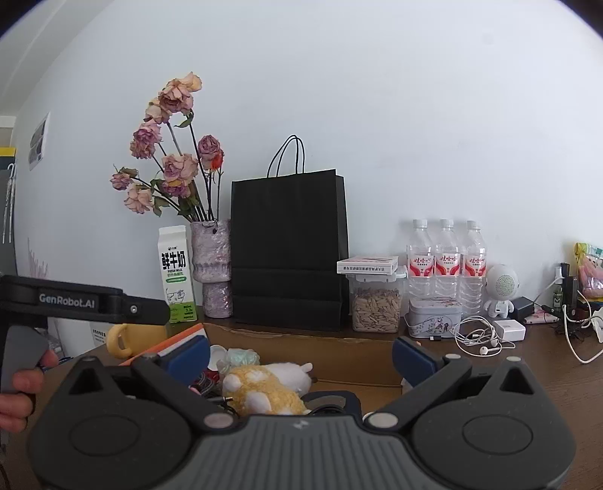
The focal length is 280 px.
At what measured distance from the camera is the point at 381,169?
59.6 cm

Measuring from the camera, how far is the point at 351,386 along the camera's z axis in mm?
357

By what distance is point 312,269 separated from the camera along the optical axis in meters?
0.57

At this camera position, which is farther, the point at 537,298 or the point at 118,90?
the point at 118,90

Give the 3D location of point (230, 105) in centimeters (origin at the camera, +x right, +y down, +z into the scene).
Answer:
(-20.4, -47.3, 67.6)

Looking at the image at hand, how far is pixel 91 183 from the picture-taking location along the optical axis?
36.54 inches

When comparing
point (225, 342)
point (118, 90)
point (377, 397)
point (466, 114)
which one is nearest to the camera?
point (377, 397)

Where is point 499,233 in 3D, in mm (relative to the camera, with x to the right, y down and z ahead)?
(459, -92, 532)

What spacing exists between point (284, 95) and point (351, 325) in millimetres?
596

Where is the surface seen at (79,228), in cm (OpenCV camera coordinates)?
(-104.9, -20.5, 100.2)

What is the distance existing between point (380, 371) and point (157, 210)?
595mm

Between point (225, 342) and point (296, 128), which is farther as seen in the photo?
point (296, 128)

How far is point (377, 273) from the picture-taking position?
0.47m

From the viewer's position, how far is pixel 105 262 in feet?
3.14

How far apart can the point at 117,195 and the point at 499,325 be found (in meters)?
1.24

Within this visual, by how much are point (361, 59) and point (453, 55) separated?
9.77 inches

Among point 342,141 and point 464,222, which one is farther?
point 342,141

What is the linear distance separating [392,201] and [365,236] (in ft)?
0.34

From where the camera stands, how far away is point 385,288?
530mm

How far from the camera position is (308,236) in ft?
1.84

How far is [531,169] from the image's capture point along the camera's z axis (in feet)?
1.55

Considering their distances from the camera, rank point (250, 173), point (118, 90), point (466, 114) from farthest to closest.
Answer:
point (118, 90) → point (250, 173) → point (466, 114)

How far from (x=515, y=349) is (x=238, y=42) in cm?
105.5
